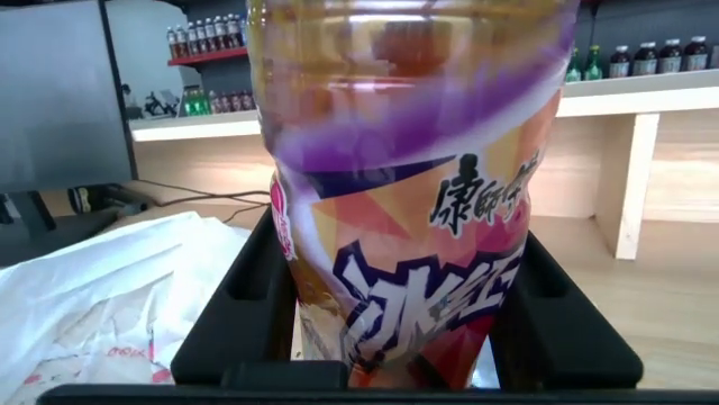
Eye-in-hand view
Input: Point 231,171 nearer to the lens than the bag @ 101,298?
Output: No.
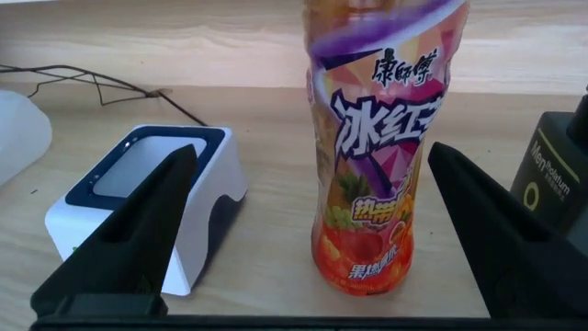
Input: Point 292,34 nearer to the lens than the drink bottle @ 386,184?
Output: No.
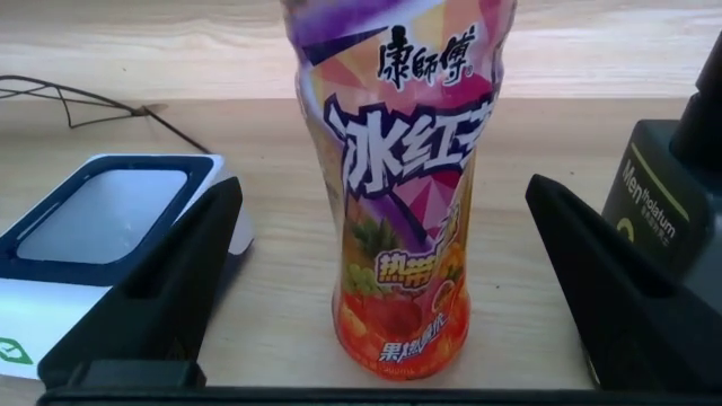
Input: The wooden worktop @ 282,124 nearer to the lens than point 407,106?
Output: No.
